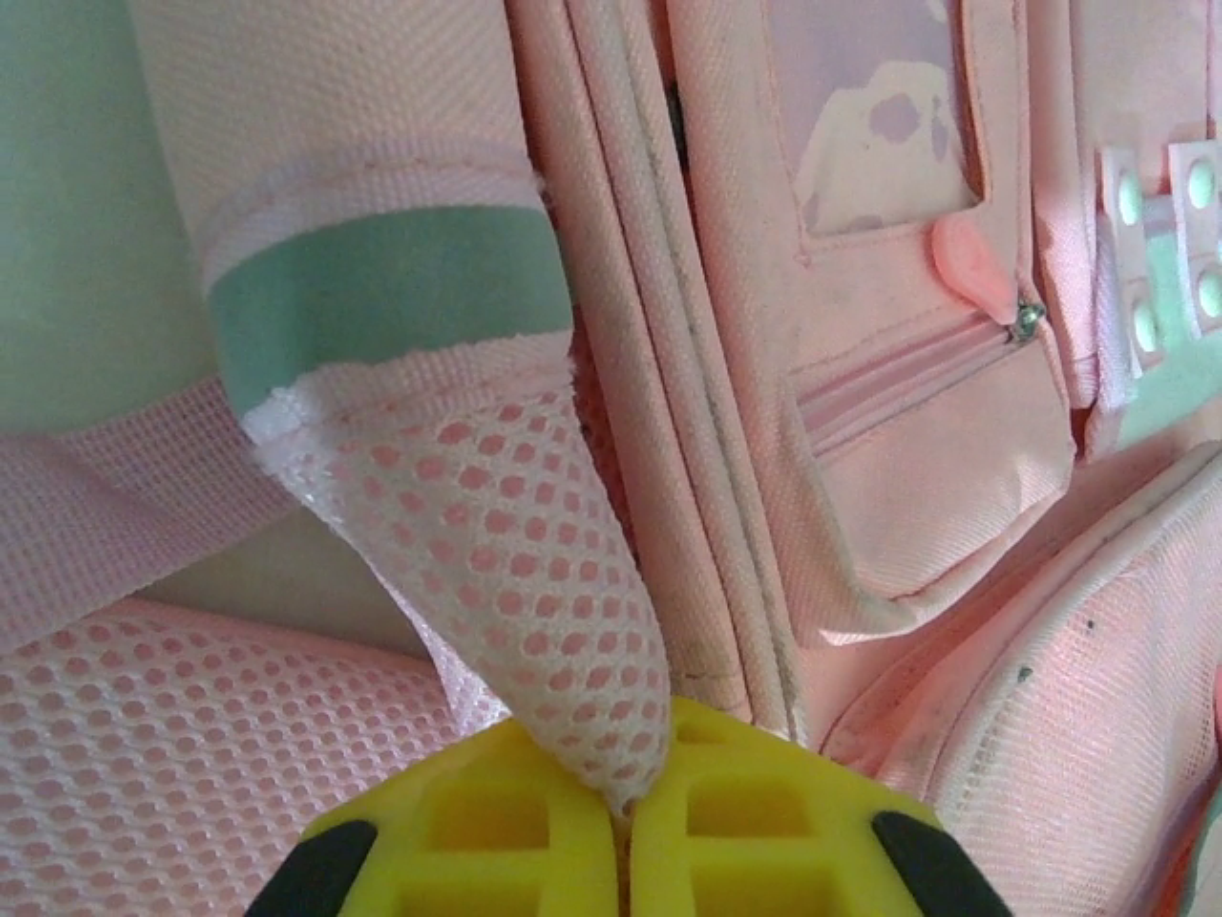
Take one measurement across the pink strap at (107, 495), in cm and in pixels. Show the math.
Actual span ~ 1.9 cm
Edge pixels: (77, 433), (149, 583)
Span in pixels = sqrt((149 - 77)**2 + (583 - 433)**2) = 166 px
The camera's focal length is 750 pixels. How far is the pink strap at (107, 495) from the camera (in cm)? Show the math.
Depth = focal length * actual span / span in pixels = 750 * 1.9 / 166 = 8.6 cm
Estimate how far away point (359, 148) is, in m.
0.06
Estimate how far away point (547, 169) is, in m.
0.08
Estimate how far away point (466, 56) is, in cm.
6.5
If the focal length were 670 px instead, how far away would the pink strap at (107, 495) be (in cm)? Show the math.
Depth = focal length * actual span / span in pixels = 670 * 1.9 / 166 = 7.7 cm
